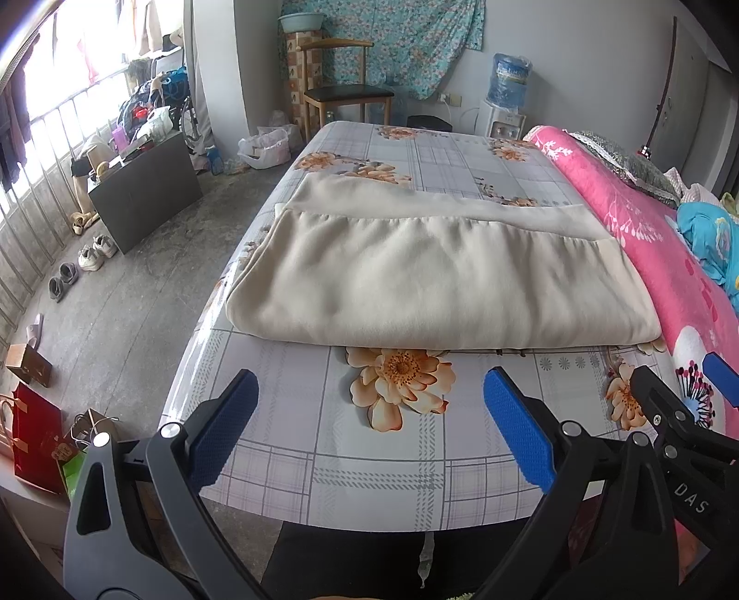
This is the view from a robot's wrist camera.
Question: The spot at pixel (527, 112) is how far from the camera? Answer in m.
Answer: 1.545 meters

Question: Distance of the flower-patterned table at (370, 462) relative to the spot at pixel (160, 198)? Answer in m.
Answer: 1.501 meters

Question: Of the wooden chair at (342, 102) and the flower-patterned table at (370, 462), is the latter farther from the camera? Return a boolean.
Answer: False

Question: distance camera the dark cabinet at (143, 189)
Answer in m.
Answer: 0.959 meters

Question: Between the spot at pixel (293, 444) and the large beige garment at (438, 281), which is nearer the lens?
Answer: The spot at pixel (293, 444)

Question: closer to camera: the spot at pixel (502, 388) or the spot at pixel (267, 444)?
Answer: The spot at pixel (502, 388)

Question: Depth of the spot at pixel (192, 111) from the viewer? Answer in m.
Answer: 1.355 meters

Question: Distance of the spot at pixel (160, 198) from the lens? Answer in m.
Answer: 1.069 meters

